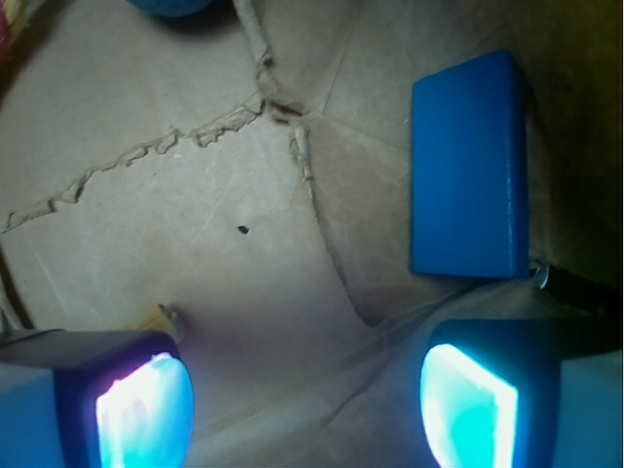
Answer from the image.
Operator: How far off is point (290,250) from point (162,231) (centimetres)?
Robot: about 5.0 centimetres
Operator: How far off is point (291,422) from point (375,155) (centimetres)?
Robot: about 10.7 centimetres
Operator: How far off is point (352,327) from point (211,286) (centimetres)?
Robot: about 5.6 centimetres
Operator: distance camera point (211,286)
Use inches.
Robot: about 4.8 inches
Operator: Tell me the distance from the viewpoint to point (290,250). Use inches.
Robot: about 4.8 inches
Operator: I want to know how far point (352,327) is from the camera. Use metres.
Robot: about 0.121 metres
